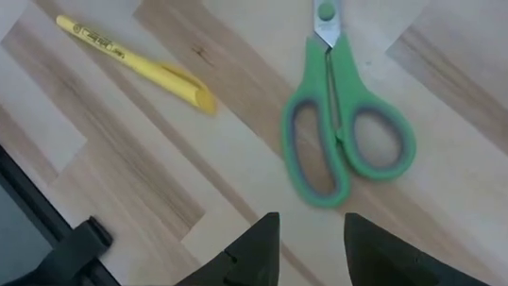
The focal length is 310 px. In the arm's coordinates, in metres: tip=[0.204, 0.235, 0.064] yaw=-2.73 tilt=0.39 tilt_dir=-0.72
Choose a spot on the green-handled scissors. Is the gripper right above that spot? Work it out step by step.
Green-handled scissors: pixel (327, 59)
Where the gripper would land: (322, 200)
Error right in the image ≈ 0.003 m
Error up in the image ≈ 0.087 m
Image right, in the arm's axes = (cos(yaw), sin(yaw)) = (cos(-2.73), sin(-2.73)) = (-0.916, -0.400)
Image up, in the arm's axes = (-sin(yaw), cos(yaw)) = (0.400, -0.916)
Move = error right * image right + error up * image up = 0.003 * (-0.916, -0.400) + 0.087 * (0.400, -0.916) = (0.032, -0.081) m
Target = tip + move = (0.204, 0.235) + (0.032, -0.081) = (0.236, 0.154) m
Length of the move = sqrt(0.032^2 + (-0.081)^2) = 0.087 m
Lined up (within 0.02 m)? 0.087 >= 0.02, so no
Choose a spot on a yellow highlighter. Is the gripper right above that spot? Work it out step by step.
Yellow highlighter: pixel (176, 80)
Where the gripper would land: (322, 200)
Error right in the image ≈ -0.095 m
Error up in the image ≈ 0.077 m
Image right, in the arm's axes = (cos(yaw), sin(yaw)) = (cos(-2.73), sin(-2.73)) = (-0.916, -0.400)
Image up, in the arm's axes = (-sin(yaw), cos(yaw)) = (0.400, -0.916)
Move = error right * image right + error up * image up = -0.095 * (-0.916, -0.400) + 0.077 * (0.400, -0.916) = (0.118, -0.033) m
Target = tip + move = (0.204, 0.235) + (0.118, -0.033) = (0.322, 0.202) m
Length of the move = sqrt(0.118^2 + (-0.033)^2) = 0.123 m
Lined up (within 0.02 m)? 0.123 >= 0.02, so no
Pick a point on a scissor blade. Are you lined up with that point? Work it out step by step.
Scissor blade: pixel (327, 19)
Where the gripper would land: (322, 200)
Error right in the image ≈ 0.003 m
Error up in the image ≈ 0.113 m
Image right, in the arm's axes = (cos(yaw), sin(yaw)) = (cos(-2.73), sin(-2.73)) = (-0.916, -0.400)
Image up, in the arm's axes = (-sin(yaw), cos(yaw)) = (0.400, -0.916)
Move = error right * image right + error up * image up = 0.003 * (-0.916, -0.400) + 0.113 * (0.400, -0.916) = (0.042, -0.105) m
Target = tip + move = (0.204, 0.235) + (0.042, -0.105) = (0.246, 0.130) m
Length of the move = sqrt(0.042^2 + (-0.105)^2) = 0.113 m
Lined up (within 0.02 m)? 0.113 >= 0.02, so no
